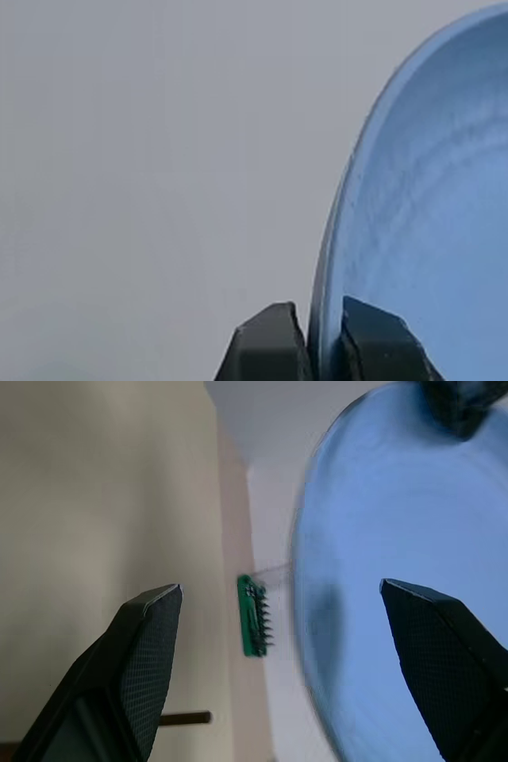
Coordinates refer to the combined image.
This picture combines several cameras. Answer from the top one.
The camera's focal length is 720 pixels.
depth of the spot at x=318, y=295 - 4 inches
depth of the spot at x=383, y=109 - 5 inches
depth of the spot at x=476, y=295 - 5 inches
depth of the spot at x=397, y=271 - 5 inches
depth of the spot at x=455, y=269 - 5 inches
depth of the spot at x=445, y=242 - 5 inches
